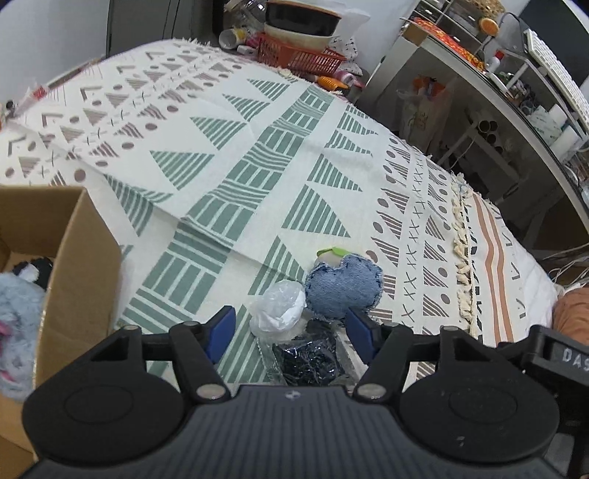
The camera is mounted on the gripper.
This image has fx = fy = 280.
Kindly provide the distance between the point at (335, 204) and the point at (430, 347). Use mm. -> About 239 mm apart.
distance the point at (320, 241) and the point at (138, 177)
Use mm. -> About 207 mm, straight-line.
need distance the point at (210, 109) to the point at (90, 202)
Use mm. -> Approximately 265 mm.
